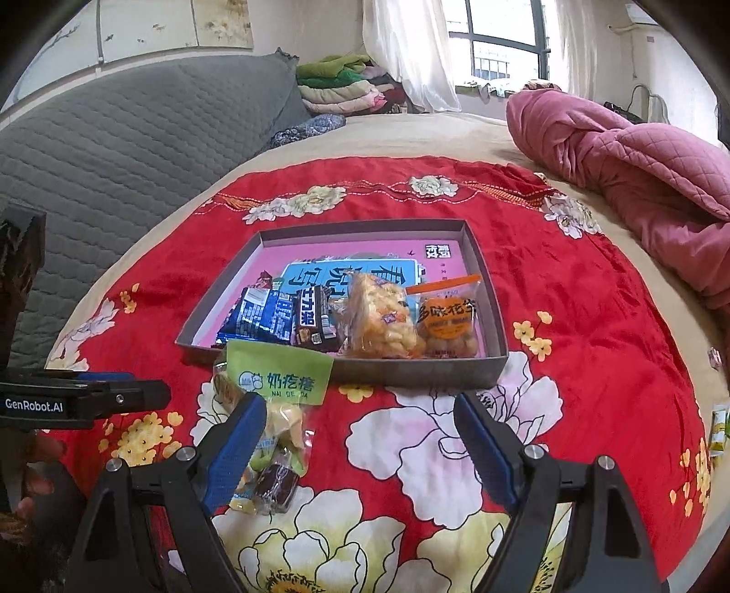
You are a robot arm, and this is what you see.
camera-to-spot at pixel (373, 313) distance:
0.21 meters
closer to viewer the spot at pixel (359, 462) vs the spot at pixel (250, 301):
the spot at pixel (359, 462)
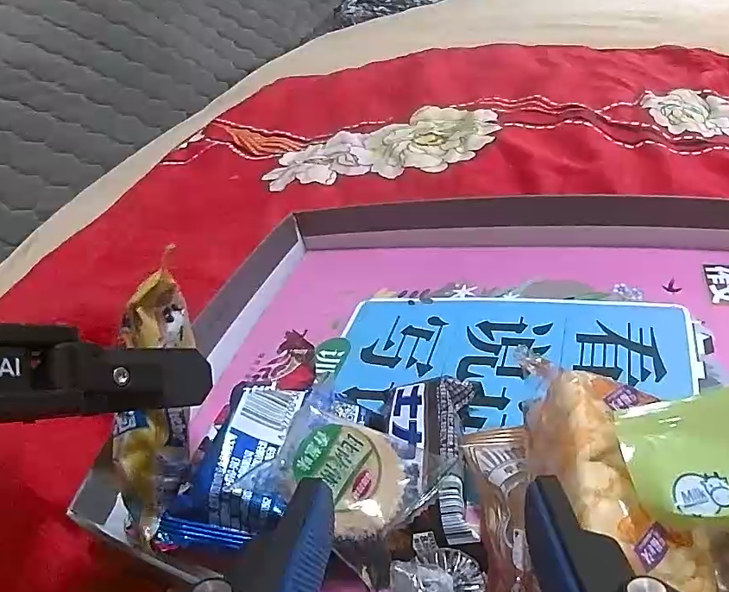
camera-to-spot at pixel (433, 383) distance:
0.19 meters
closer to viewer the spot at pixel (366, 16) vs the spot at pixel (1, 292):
the spot at pixel (1, 292)
